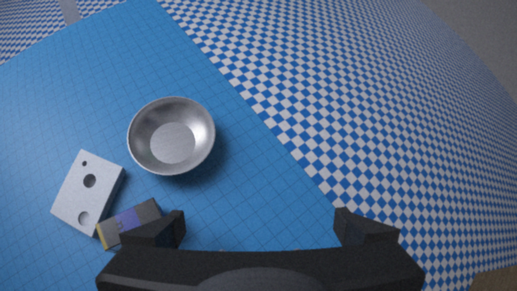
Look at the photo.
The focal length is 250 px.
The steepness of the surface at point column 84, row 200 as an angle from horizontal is 0°.
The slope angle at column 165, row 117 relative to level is 30°.
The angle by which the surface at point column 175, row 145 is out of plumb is 90°.
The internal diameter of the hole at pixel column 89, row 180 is 1.4 centimetres.
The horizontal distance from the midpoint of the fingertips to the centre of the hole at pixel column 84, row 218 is 14.5 centimetres.
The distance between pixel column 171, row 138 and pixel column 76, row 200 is 10.9 centimetres.
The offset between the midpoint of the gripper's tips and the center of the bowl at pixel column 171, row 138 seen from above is 11.0 centimetres.
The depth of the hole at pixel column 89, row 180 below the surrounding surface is 0.9 centimetres.
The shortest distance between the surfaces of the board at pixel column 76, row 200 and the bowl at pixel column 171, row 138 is 1.5 centimetres.
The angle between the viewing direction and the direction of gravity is 30°.
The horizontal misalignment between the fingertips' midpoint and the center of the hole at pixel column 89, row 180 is 15.0 centimetres.
